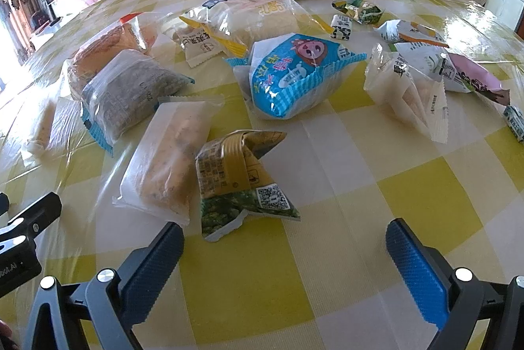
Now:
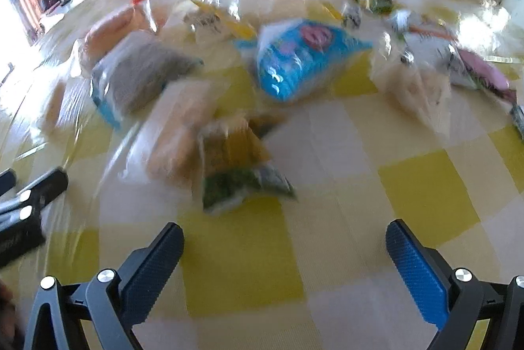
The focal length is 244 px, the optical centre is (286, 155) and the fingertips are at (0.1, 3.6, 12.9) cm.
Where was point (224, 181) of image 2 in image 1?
[222, 204]
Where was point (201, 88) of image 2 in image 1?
[194, 107]
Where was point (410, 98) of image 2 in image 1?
[407, 108]
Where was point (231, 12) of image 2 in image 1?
[220, 28]
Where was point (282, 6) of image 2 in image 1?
[272, 21]
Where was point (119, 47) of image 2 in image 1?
[108, 66]
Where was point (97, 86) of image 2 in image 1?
[87, 107]
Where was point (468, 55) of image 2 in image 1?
[459, 60]
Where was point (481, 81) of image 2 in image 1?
[474, 84]
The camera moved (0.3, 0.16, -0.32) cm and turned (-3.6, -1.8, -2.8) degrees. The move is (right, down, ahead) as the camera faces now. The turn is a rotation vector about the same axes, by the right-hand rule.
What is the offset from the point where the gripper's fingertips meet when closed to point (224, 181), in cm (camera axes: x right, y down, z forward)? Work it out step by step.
Match in image 1: (222, 204)
Lens distortion: small
Without the rotation = (222, 204) rotated by (3.6, 1.8, 2.8) degrees = (229, 185)
Parallax in x = 229 − 224 = 5 px, too small to triangulate
Depth ≈ 12.1 cm
Right of the camera = (x − centre x) × depth ÷ focal length = (224 − 286) × 12.1 ÷ 244 = -3.1 cm
Down from the camera = (y − centre y) × depth ÷ focal length = (181 − 155) × 12.1 ÷ 244 = 1.3 cm
Offset = (right, down, depth) − fingertips = (-3.1, 1.3, 12.1) − (0.1, 3.6, 12.9) = (-3.2, -2.3, -0.8) cm
Would closing now pinch that exact spot? no
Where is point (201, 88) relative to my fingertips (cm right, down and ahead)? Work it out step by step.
Match in image 1: (194, 107)
Lens distortion: small
Without the rotation = (194, 107) rotated by (3.6, 1.8, 2.8) degrees = (204, 87)
Parallax in x = 204 − 201 = 3 px, too small to triangulate
Depth ≈ 14.4 cm
Right of the camera ≈ -5.4 cm
Down from the camera ≈ -4.3 cm
Offset = (right, down, depth) − fingertips = (-5.4, -4.3, 14.4) − (0.1, 3.6, 12.9) = (-5.5, -7.9, 1.5) cm
Would closing now pinch that exact spot? no
